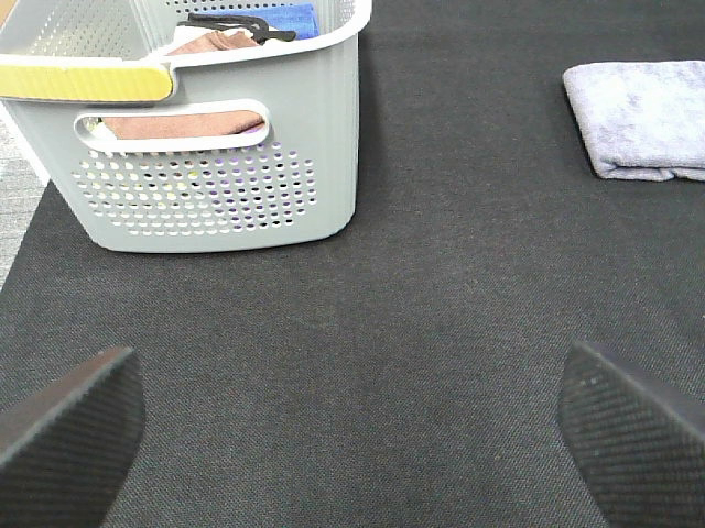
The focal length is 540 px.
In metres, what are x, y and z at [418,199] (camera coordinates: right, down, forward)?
(0.059, -0.036, 0.478)

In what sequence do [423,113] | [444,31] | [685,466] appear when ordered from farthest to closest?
[444,31]
[423,113]
[685,466]

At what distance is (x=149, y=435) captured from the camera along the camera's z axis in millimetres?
354

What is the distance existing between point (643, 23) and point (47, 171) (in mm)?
643

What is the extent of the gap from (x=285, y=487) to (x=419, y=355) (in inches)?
4.82

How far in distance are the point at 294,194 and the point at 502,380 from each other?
0.640 feet

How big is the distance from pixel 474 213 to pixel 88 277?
0.32m

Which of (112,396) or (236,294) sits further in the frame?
(236,294)

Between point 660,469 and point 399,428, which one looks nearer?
point 660,469

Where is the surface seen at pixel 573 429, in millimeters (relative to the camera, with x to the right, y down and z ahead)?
(45, 38, 111)

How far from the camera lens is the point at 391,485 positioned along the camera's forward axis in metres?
0.33

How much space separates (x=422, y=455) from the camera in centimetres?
34.0

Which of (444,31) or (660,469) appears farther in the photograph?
(444,31)

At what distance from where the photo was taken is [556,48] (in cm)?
61.6

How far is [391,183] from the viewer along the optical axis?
1.614ft

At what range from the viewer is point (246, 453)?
1.128 feet

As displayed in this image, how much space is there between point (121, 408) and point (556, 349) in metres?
0.34

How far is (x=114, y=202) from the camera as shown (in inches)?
15.50

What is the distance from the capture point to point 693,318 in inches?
15.56

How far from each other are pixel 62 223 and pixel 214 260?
148 millimetres

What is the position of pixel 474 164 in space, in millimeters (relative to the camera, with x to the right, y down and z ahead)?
(114, -70, 504)

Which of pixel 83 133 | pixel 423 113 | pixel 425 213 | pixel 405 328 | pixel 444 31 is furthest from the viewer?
pixel 444 31

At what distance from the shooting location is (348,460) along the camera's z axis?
1.114ft
